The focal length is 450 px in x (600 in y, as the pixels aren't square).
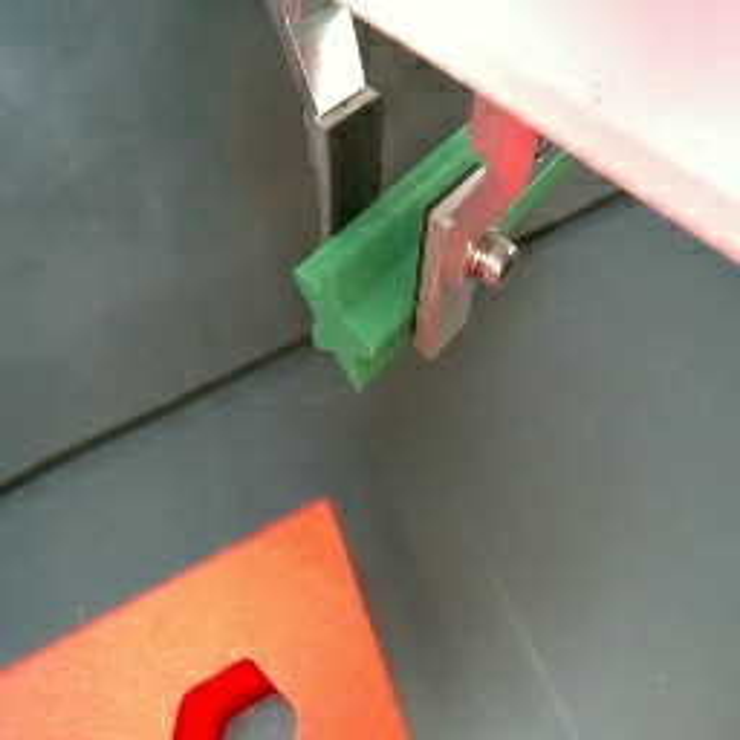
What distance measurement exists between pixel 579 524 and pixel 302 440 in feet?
0.41

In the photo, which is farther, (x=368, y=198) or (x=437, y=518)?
(x=437, y=518)

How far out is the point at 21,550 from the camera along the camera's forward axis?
191mm

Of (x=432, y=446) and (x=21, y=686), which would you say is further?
(x=432, y=446)

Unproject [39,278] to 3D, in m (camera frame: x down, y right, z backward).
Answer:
(-0.030, -0.138, -0.192)

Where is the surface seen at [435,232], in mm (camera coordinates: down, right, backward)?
(-27, 19, -115)

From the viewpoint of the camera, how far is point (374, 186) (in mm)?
153

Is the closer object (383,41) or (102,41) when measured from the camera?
(102,41)

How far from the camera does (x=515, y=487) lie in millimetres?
203

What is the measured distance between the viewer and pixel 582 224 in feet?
0.92

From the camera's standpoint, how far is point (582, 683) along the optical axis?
16.7cm

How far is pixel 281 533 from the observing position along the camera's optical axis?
142 millimetres

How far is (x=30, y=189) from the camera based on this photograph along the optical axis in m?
0.19

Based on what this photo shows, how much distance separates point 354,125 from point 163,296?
0.386 ft

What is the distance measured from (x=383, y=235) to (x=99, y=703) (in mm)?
128

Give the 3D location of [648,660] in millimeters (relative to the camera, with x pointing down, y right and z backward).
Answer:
(82, 110, -171)

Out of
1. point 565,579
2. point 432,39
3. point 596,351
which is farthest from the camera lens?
point 596,351

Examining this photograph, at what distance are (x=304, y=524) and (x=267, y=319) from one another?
0.10 metres

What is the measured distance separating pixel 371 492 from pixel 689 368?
0.567 feet

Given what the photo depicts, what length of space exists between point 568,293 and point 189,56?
8.42 inches

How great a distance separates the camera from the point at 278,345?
22.8cm

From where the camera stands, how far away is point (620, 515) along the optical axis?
197 mm

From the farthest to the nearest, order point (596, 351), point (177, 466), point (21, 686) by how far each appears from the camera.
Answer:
1. point (596, 351)
2. point (177, 466)
3. point (21, 686)
